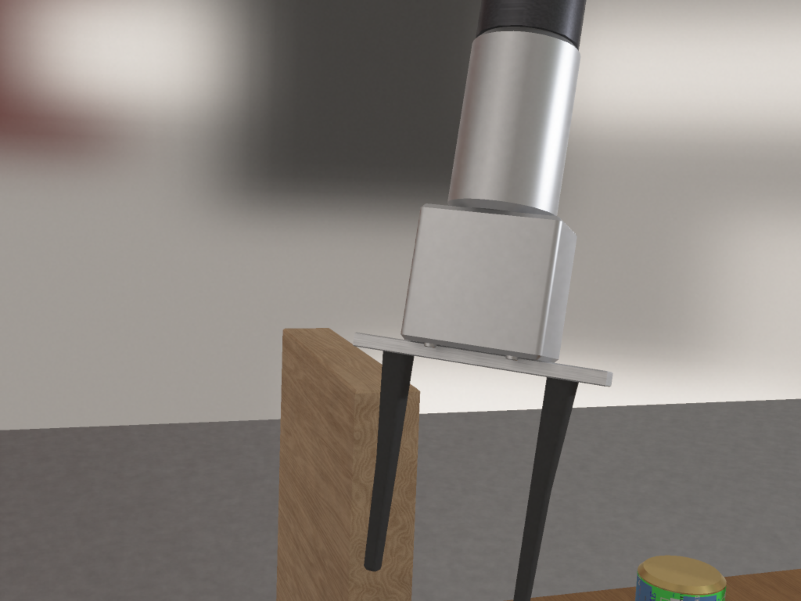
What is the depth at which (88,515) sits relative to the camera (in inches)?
137.49

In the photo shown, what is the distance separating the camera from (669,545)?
11.233 ft

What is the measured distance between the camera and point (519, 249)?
1.168 ft

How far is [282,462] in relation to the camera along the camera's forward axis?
205.7cm

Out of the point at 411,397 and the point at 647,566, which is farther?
the point at 411,397

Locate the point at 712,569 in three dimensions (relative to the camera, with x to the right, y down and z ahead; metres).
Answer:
(0.244, 0.209, 0.715)

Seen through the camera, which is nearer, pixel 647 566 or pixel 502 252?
pixel 502 252

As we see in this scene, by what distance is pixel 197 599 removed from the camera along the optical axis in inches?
111.25

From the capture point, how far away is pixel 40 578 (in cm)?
293.0

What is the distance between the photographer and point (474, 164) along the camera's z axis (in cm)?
36.4

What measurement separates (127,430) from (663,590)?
4.317 m

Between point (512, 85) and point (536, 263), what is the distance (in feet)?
0.233

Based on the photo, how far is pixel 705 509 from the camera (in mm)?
3838

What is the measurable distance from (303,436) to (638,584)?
118.8cm

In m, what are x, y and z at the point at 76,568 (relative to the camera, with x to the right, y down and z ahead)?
(-1.066, 0.881, 3.016)

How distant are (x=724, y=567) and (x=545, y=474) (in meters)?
3.194

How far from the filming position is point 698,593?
67.9cm

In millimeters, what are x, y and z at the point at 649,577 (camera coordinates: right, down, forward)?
(190, 211, 699)

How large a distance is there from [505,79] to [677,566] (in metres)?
0.495

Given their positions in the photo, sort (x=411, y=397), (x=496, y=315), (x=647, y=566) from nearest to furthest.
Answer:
1. (x=496, y=315)
2. (x=647, y=566)
3. (x=411, y=397)

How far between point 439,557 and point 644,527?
0.897 metres

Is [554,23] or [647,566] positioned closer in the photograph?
[554,23]

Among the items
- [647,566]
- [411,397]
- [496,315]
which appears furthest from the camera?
[411,397]
